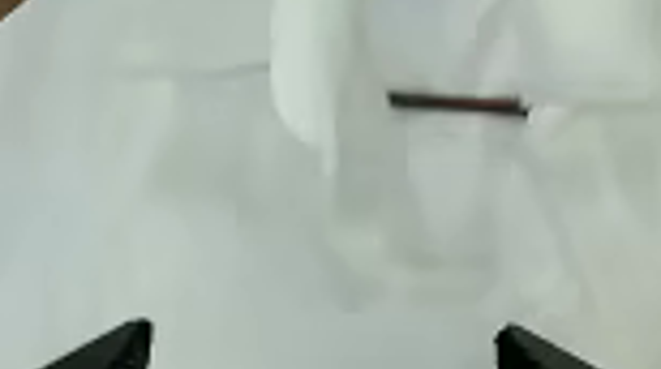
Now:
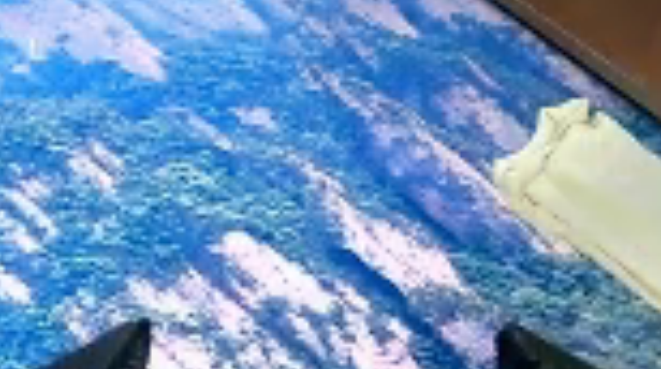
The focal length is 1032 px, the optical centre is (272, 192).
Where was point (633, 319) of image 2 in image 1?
out of view
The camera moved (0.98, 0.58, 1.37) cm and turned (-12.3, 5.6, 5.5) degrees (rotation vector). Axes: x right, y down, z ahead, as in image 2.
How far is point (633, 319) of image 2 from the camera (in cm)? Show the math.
Match in image 1: out of view, so can't triangulate
Depth ≈ 62.0 cm
